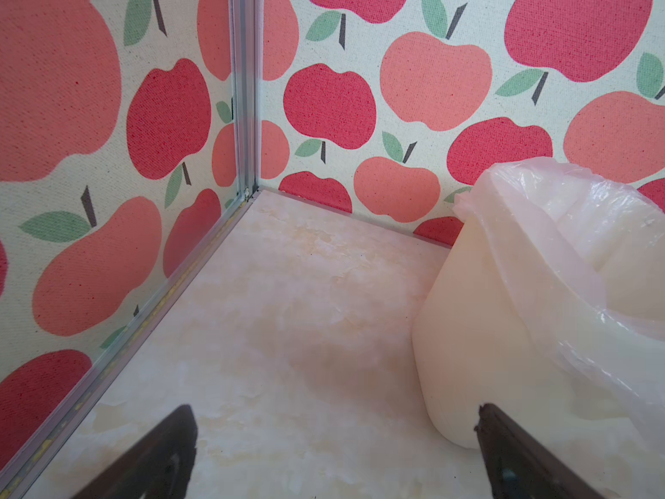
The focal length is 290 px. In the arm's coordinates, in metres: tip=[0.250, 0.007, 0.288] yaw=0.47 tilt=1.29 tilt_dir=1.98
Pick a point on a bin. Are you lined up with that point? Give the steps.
Bin: pixel (489, 335)
Where the gripper would land if lowered vertically: below the image
Gap right in the image ≈ 0.161 m
Gap up in the image ≈ 0.108 m
Image right, in the arm's axes = (cos(yaw), sin(yaw)) = (cos(0.47), sin(0.47)) = (0.892, 0.453)
Image up, in the arm's axes = (-sin(yaw), cos(yaw)) = (-0.453, 0.892)
Move = gap right × image right + gap up × image up = 0.161 × (0.892, 0.453) + 0.108 × (-0.453, 0.892) = (0.095, 0.169) m
Target = tip + move = (0.250, 0.007) + (0.095, 0.169) = (0.345, 0.176) m
Length of the move = √(0.095² + 0.169²) = 0.194 m
Lined up (within 0.02 m)? 0.194 ≥ 0.02, so no
